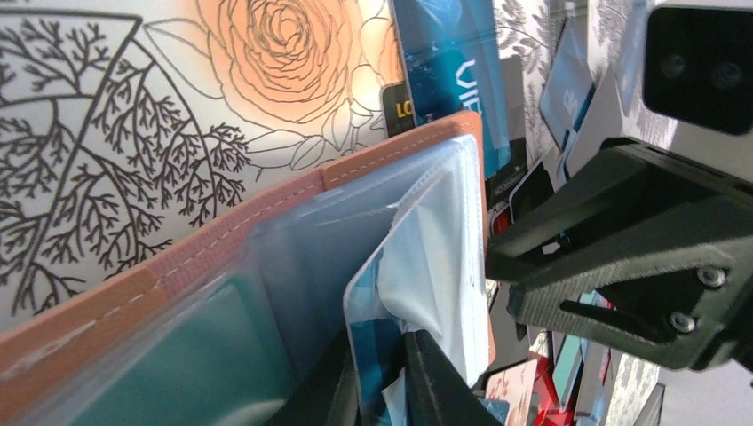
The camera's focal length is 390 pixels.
Making a two-panel strip of the blue VIP card at [629, 70] and the blue credit card at [446, 27] arranged as they are in the photo, which panel goes on the right, the blue VIP card at [629, 70] or the blue credit card at [446, 27]?
Options: the blue credit card | the blue VIP card
the blue VIP card
Would the blue VIP card at [629, 70] sit on the right once the photo is rotated through 180 degrees?
Options: no | yes
no
If the blue credit card at [446, 27] and the blue VIP card at [629, 70] swapped places, would the blue credit card at [446, 27] end up closer to the camera than it is now?
Options: yes | no
no
